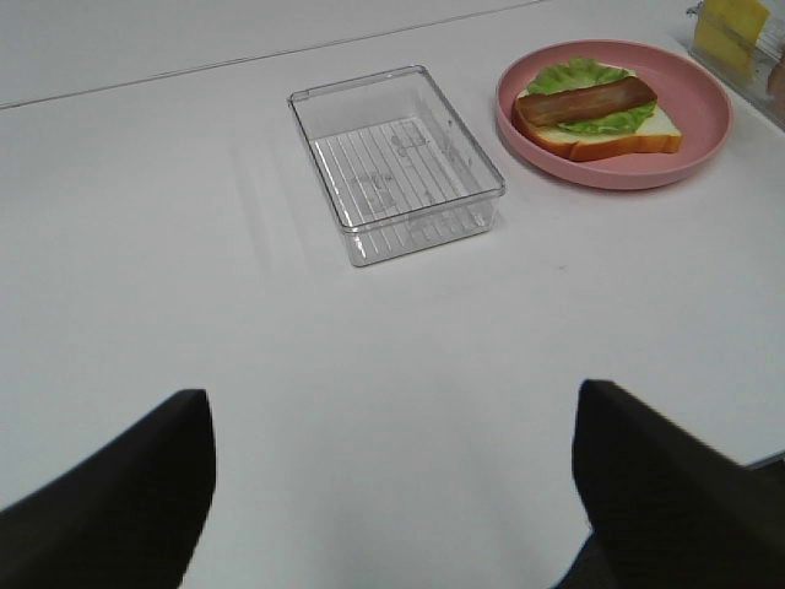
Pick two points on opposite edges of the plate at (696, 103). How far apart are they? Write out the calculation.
Actual size ~ 20.2 cm
Opposite edges: (497, 108), (732, 121)
Size in the image = sqrt((732 - 497)**2 + (121 - 108)**2) = 235 px
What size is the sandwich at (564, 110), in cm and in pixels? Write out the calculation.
Actual size ~ 13.1 cm
Opposite edges: (511, 115), (657, 102)
Size in the image = sqrt((657 - 511)**2 + (115 - 102)**2) = 147 px
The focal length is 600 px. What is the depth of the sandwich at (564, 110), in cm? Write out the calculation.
Distance from the camera = focal length * actual size / size in the image = 600 * 13.1 / 147 = 53.5 cm
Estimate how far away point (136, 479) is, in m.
0.09
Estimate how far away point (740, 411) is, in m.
0.38
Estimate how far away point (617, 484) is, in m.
0.10
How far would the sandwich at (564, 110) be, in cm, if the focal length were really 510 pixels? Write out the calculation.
Distance from the camera = focal length * actual size / size in the image = 510 * 13.1 / 147 = 45.4 cm
